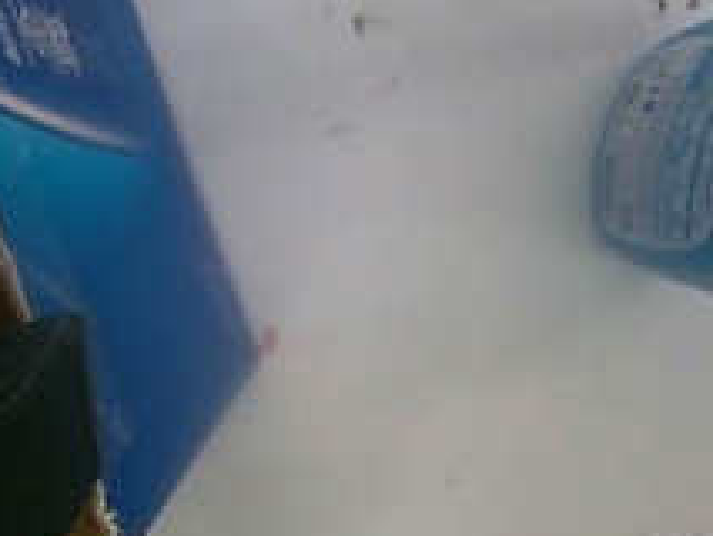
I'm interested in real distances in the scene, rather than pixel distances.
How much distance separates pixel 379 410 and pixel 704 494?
5.88 inches

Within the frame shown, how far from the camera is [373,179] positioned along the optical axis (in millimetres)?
302

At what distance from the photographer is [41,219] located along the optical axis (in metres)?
0.161

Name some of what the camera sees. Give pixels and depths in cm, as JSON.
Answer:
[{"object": "blue carton", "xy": [95, 175], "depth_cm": 20.1}]

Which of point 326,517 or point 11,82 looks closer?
point 11,82

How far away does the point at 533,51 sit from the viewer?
0.958 feet

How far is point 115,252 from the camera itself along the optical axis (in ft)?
0.654

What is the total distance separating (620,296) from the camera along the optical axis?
1.005 ft

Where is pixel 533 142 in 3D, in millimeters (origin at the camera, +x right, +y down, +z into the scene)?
(72, -51, 297)

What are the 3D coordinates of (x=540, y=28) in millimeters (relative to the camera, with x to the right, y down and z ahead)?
(73, -95, 290)

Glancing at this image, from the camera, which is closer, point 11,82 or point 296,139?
point 11,82

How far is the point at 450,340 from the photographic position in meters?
0.311

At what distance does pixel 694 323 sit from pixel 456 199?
11.4 centimetres

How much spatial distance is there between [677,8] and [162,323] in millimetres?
230

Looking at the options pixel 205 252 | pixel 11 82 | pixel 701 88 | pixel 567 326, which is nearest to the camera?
pixel 11 82

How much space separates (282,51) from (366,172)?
0.059 m

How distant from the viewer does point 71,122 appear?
0.195m

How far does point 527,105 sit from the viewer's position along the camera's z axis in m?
0.295
